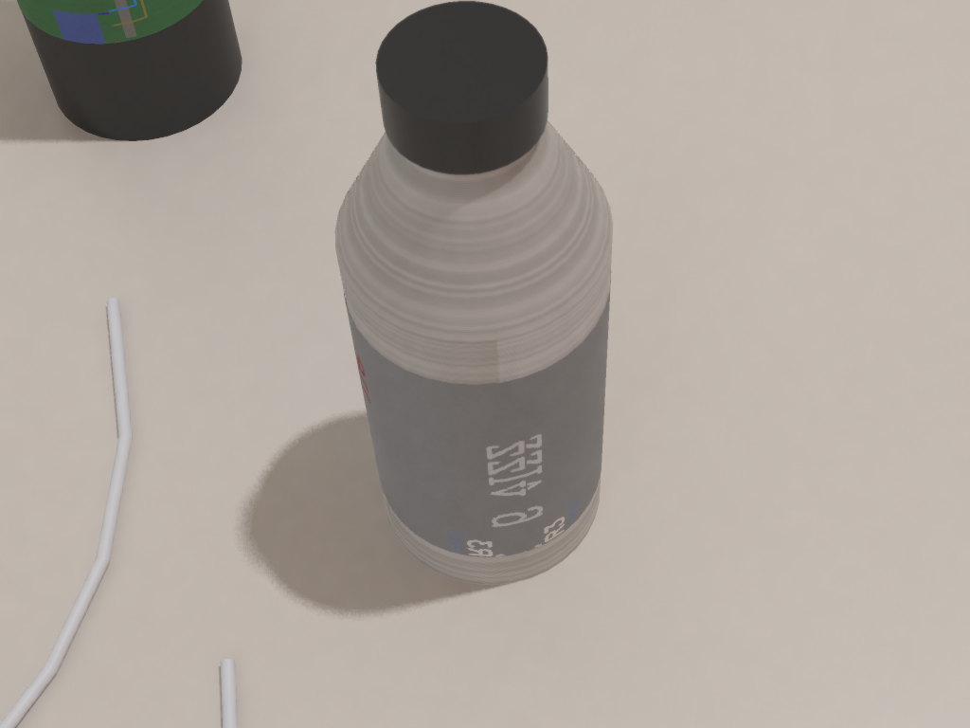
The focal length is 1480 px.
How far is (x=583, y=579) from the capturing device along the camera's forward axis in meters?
0.364

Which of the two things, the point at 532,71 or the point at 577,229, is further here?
the point at 577,229

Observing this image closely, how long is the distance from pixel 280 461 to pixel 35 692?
0.272ft

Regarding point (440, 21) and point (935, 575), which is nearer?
point (440, 21)

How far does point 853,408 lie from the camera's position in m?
0.389

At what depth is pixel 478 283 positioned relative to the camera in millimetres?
274

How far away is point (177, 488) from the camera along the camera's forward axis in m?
0.383

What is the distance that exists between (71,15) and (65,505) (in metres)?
0.137

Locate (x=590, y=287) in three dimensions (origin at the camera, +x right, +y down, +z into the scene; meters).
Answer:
(0.020, -0.015, 0.285)

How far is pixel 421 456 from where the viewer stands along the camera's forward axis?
320mm

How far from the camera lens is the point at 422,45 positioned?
260mm

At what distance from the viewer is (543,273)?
0.907 ft

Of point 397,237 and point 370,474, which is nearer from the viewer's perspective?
point 397,237

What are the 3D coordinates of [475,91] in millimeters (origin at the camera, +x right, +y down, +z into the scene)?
(-2, -47, 253)

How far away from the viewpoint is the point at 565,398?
307 millimetres

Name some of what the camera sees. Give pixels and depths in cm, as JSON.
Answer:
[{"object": "bottle", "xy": [478, 300], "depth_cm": 27.5}]

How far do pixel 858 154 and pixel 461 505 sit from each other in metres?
0.184

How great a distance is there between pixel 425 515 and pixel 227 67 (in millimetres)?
182
